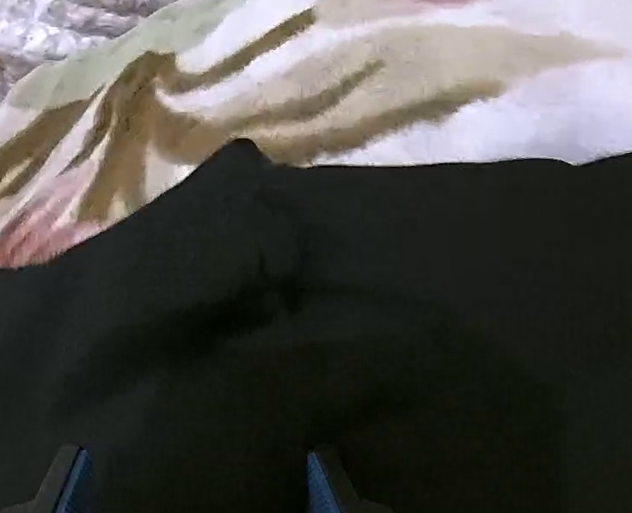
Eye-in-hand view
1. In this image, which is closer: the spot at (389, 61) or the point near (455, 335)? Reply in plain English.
Pretty sure it's the point near (455, 335).
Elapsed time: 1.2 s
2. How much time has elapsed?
1.2 s
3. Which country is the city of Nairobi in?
Nairobi is in Kenya.
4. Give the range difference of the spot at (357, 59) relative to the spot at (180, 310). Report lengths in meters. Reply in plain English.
Roughly 0.059 m farther from the camera.
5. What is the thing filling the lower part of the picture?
It is a large piece of plain black fabric.
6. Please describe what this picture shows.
A dark cloth lies over a white fabric patterned in brown, green and pink, with two gripper tips showing at the near edge.
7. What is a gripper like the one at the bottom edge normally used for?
Grasping and holding objects
